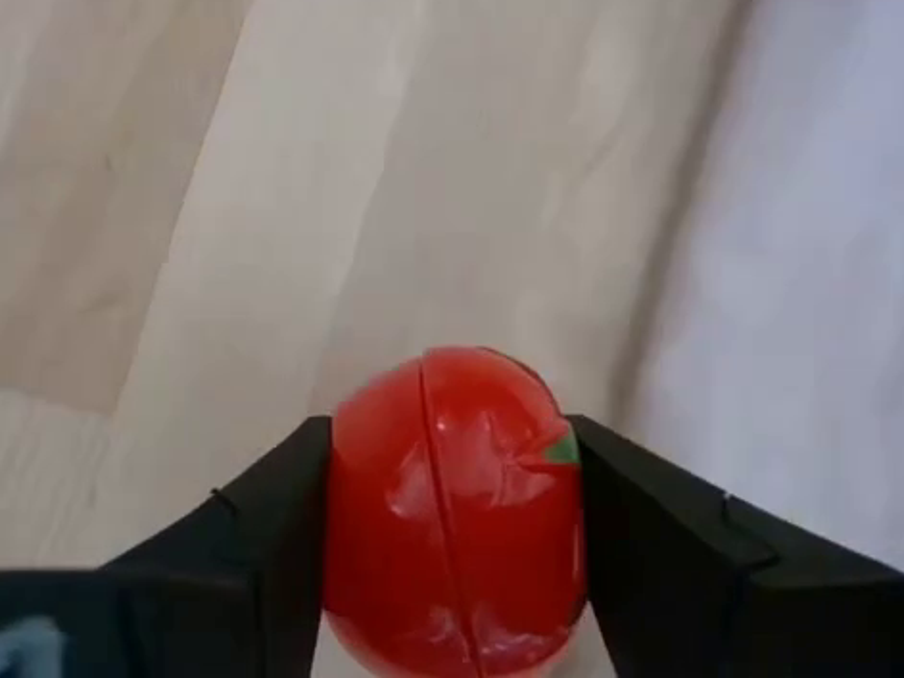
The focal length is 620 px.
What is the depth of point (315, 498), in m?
0.082
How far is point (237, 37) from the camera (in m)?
0.166
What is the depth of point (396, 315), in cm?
16.9
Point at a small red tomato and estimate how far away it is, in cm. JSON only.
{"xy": [453, 540], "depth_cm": 8.1}
